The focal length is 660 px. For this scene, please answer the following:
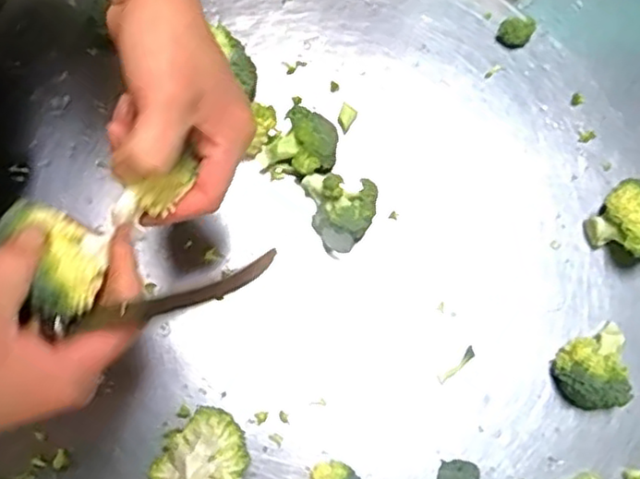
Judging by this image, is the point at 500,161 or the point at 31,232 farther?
the point at 500,161

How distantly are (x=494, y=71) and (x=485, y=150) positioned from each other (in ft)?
0.23

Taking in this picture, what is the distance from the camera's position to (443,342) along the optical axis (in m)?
0.49

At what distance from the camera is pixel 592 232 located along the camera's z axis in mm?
503

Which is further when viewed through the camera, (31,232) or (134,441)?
(134,441)

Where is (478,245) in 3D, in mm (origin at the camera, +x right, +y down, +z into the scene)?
(122, 4, 507)

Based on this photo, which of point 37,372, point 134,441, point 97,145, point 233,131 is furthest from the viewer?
point 97,145

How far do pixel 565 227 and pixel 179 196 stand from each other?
1.018 feet

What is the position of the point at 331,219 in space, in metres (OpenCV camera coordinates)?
(0.008, -0.015, 0.475)

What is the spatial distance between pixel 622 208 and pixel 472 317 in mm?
134

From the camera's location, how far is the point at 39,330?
316 mm

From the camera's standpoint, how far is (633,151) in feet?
1.72

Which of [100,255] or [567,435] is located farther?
[567,435]

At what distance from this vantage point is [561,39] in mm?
550

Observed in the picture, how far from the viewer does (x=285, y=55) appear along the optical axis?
21.34 inches

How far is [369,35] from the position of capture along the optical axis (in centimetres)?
54.9

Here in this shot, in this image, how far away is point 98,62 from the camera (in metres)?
0.54

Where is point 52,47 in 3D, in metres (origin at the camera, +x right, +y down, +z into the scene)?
(-0.217, -0.156, 0.539)

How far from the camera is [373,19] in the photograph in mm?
552

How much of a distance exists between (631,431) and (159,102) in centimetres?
39.7

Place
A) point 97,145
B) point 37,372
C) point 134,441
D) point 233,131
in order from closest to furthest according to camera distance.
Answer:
point 37,372 → point 233,131 → point 134,441 → point 97,145

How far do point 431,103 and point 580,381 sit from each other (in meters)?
0.24

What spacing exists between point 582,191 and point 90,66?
1.335 feet
